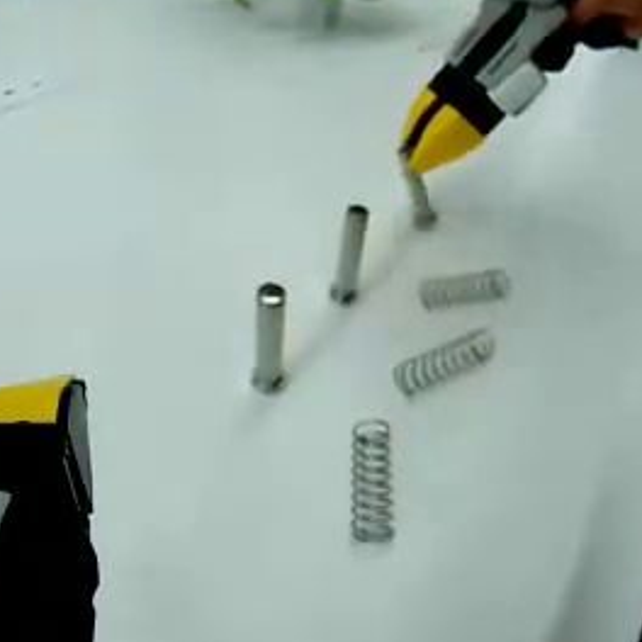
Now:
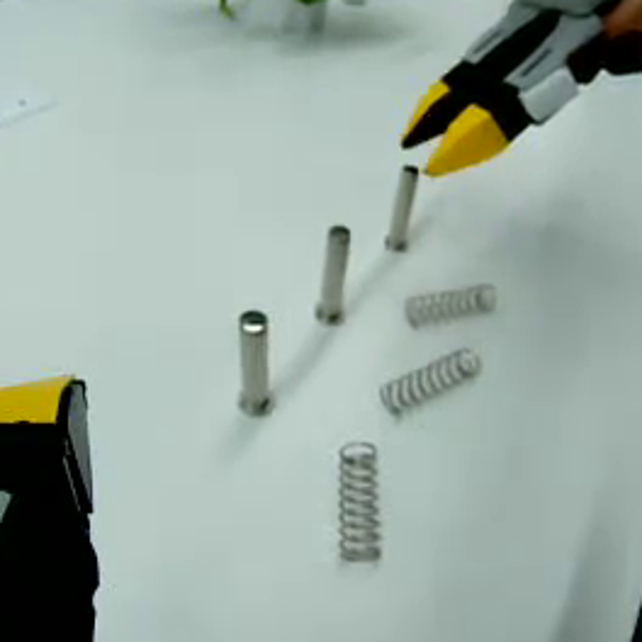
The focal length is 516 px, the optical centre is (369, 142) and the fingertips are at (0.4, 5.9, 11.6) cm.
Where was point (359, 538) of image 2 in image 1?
[371, 517]
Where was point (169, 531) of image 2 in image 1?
[179, 508]
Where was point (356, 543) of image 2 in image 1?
[368, 523]
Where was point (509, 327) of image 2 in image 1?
[522, 311]
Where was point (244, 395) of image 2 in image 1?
[258, 371]
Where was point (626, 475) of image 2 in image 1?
[634, 460]
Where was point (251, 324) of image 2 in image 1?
[269, 296]
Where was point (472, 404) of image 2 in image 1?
[486, 386]
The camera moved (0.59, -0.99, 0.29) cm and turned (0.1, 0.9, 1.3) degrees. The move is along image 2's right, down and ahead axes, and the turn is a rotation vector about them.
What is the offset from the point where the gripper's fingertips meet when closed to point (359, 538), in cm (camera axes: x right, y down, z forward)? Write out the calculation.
Same point in image 1: (371, 517)
Lens distortion: too large to triangulate
Estimated depth ≈ 16.2 cm
Right of the camera ≈ -0.4 cm
Down from the camera ≈ 15.9 cm
From the fingertips = (right, down, depth) - fingertips = (-0.4, 15.9, 16.2) - (0.4, 5.9, 11.6) = (-0.8, 10.0, 4.6) cm
Between the fingers? no
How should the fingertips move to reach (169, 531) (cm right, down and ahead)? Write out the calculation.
Same point in image 1: (179, 508)
Lens distortion: too large to triangulate
Estimated depth ≈ 14.9 cm
Right of the camera ≈ -7.9 cm
Down from the camera ≈ 15.4 cm
From the fingertips = (right, down, depth) - fingertips = (-7.9, 15.4, 14.9) - (0.4, 5.9, 11.6) = (-8.3, 9.5, 3.3) cm
Between the fingers? no
